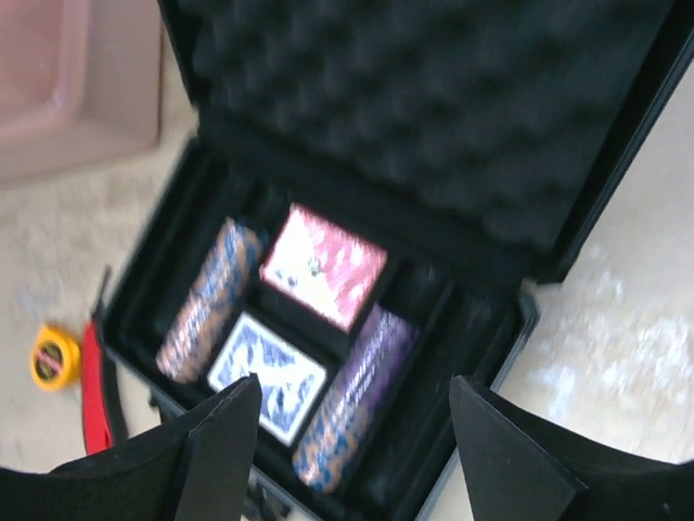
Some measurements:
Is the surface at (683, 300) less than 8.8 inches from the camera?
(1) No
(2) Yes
(1) No
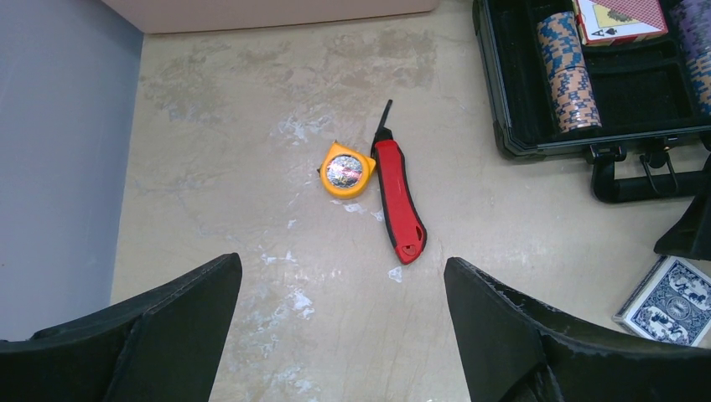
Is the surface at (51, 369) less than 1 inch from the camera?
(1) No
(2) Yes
(1) No
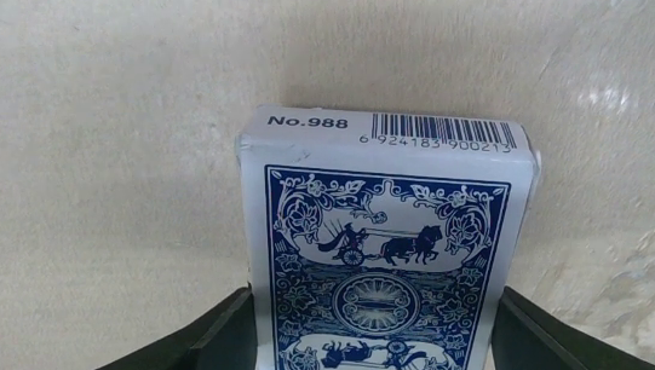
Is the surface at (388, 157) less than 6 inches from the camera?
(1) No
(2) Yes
(2) Yes
